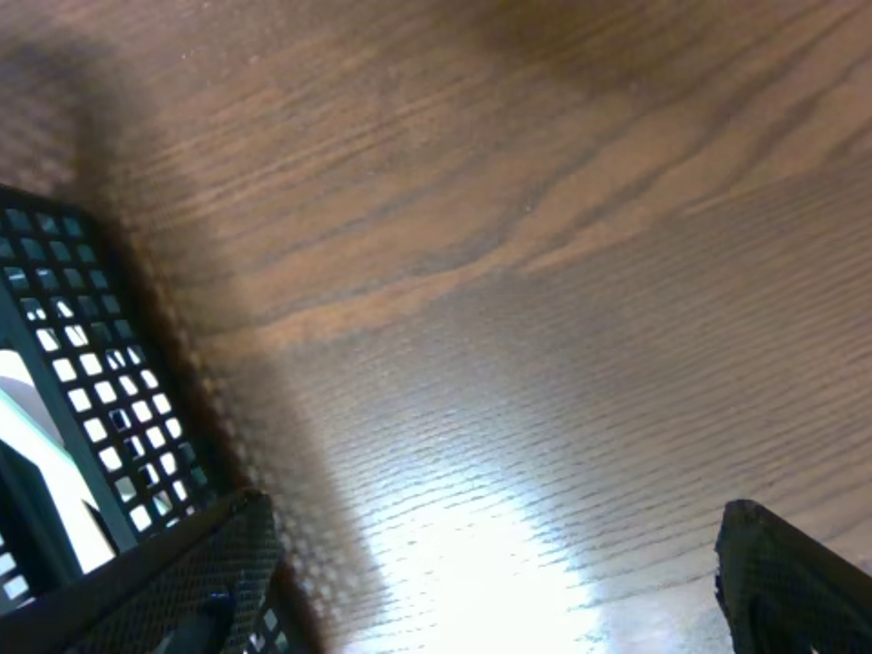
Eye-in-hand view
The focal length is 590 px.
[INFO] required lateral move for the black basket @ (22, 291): left
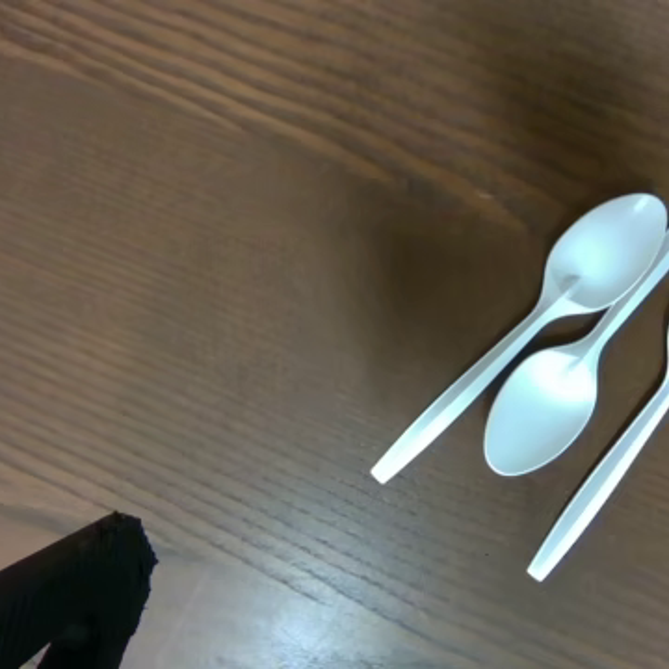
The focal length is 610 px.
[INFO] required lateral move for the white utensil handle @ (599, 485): right
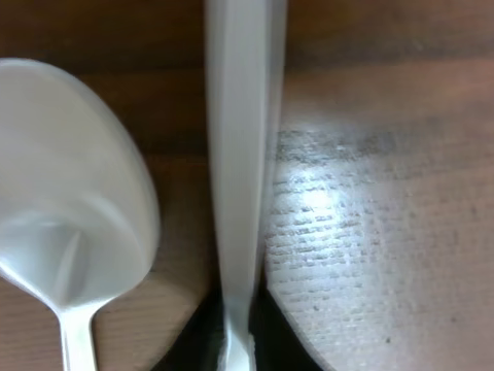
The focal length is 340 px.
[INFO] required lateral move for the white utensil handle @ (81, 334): left
